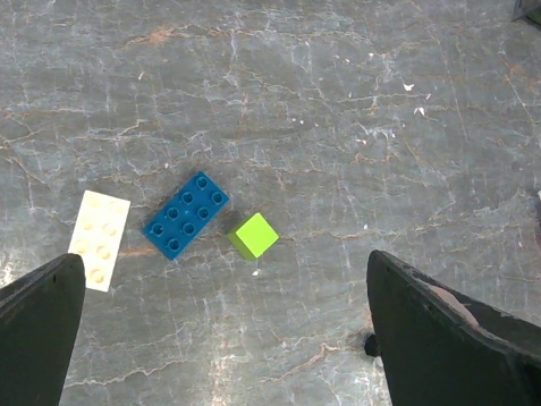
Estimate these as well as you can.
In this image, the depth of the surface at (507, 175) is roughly forty-nine centimetres.
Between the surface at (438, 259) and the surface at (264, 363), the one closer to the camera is the surface at (264, 363).
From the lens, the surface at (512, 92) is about fifty-one centimetres away.
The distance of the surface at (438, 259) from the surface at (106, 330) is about twenty-nine centimetres.
